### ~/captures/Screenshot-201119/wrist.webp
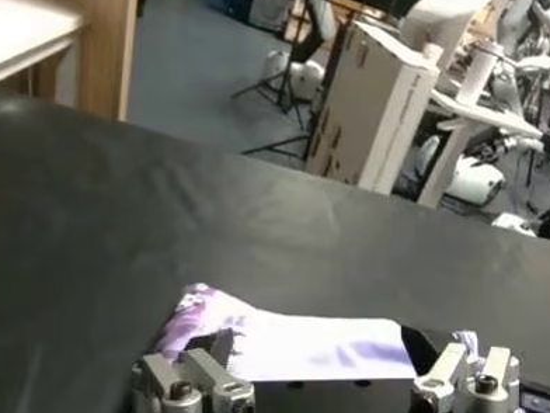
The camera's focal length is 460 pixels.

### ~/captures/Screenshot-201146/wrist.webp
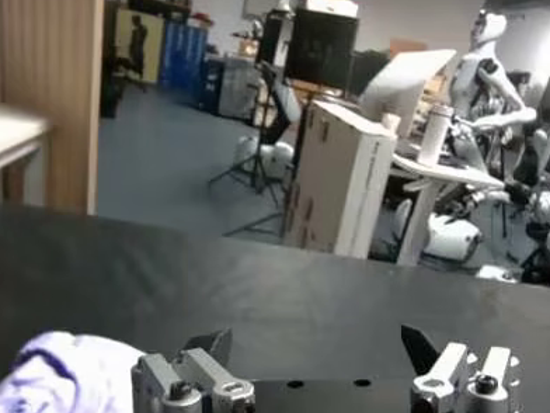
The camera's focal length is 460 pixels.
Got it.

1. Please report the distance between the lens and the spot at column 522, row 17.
~6.33 m
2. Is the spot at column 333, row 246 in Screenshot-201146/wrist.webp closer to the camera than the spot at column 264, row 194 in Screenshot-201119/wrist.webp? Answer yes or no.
No
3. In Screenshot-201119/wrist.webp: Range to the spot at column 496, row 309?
~0.49 m
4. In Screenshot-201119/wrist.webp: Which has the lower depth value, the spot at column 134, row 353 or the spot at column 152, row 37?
The spot at column 134, row 353
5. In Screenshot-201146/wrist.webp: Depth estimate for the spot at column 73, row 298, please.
~0.44 m
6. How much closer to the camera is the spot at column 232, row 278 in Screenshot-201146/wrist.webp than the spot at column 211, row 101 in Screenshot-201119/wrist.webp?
2.73 m
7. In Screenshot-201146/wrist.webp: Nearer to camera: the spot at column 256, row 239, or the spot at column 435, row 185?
The spot at column 435, row 185
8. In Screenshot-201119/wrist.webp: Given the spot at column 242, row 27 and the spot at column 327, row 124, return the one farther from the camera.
The spot at column 242, row 27
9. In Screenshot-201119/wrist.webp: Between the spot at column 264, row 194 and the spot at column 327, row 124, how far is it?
~1.41 m
